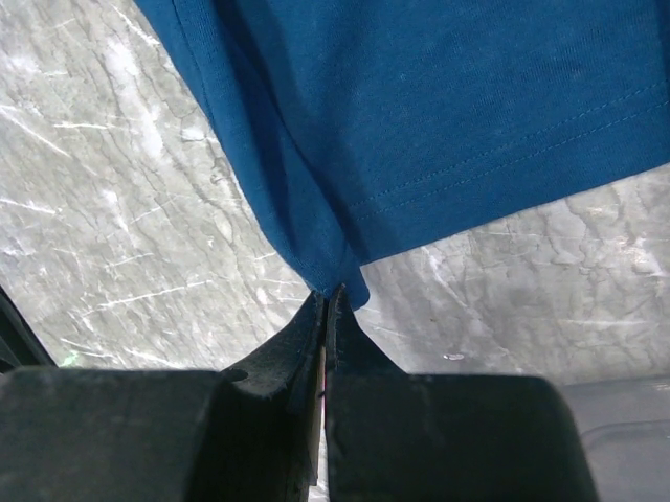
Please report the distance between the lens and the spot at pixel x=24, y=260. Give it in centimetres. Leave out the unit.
24.9
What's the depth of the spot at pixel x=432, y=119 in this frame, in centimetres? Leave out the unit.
14.3
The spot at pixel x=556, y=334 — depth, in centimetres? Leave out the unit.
16.8
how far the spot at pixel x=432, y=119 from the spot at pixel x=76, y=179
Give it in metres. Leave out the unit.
0.178
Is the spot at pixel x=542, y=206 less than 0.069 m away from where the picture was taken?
no
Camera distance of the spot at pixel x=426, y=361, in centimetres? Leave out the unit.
19.3
